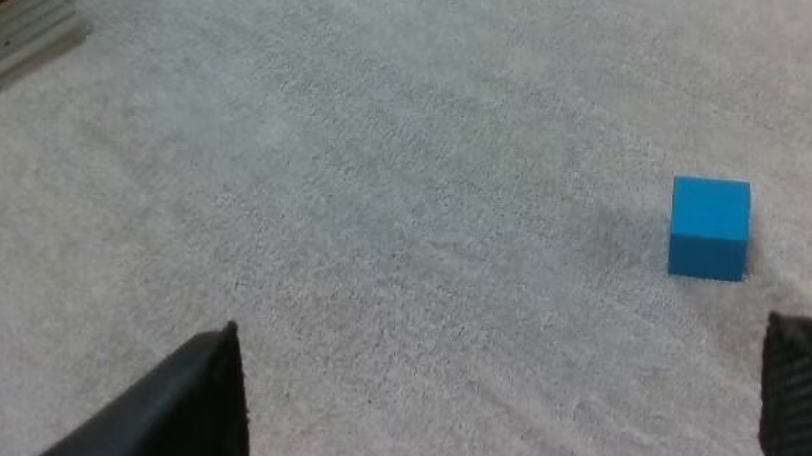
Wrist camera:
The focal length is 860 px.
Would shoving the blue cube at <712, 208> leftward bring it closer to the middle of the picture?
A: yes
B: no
A
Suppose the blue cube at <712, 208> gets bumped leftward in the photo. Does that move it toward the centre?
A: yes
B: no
A
